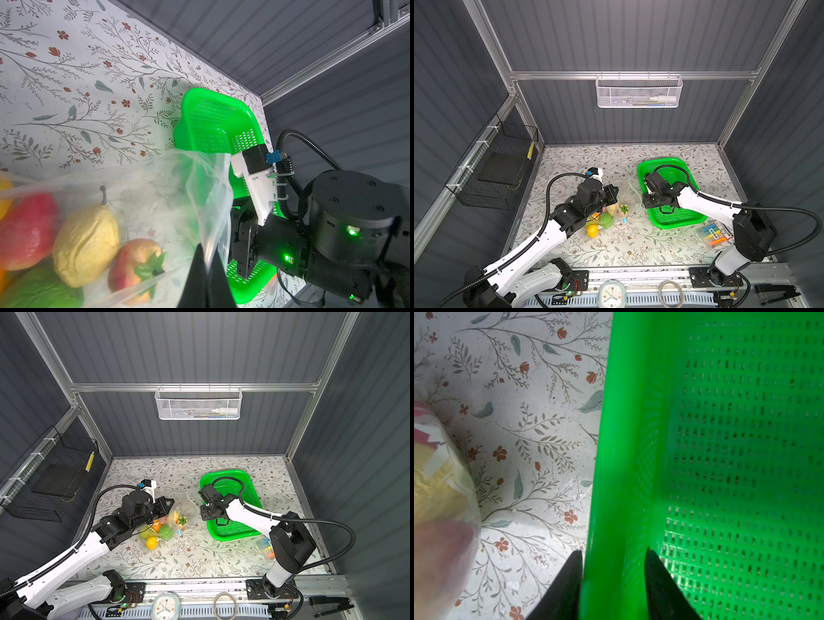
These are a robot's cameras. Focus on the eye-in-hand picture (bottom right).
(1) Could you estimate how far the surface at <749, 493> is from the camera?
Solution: 15.0 centimeters
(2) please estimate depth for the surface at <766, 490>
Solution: 14.8 centimeters
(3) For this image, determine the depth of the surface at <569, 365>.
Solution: 17.7 centimeters
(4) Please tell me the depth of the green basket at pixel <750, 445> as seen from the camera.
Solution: 14.9 centimeters
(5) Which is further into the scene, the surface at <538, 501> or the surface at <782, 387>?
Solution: The surface at <538, 501>
